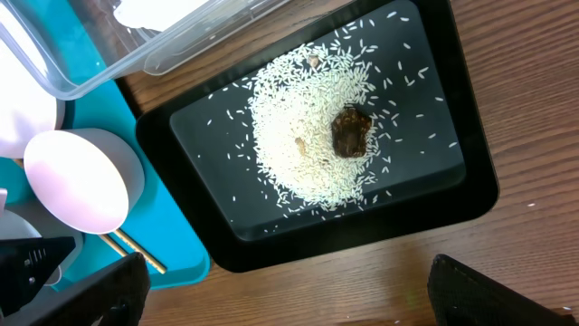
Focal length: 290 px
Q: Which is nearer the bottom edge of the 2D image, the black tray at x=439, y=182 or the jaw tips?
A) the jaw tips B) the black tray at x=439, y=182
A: A
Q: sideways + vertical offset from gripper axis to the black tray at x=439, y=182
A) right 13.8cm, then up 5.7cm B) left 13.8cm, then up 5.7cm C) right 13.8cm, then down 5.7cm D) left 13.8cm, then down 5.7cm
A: C
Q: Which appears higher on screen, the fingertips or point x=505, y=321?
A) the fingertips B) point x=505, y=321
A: A
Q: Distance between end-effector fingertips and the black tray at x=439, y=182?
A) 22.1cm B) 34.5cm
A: A
